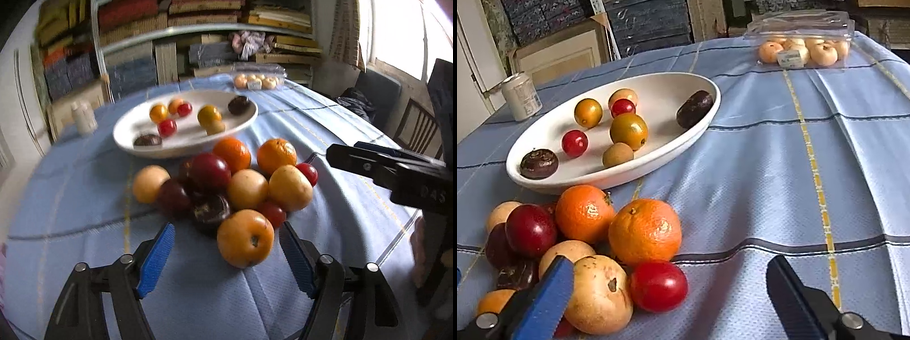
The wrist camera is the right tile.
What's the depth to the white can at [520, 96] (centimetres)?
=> 50.8 centimetres
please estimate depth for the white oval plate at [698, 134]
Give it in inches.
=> 10.8 inches
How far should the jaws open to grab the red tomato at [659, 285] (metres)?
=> 0.033 metres
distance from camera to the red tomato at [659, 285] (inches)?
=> 6.1 inches
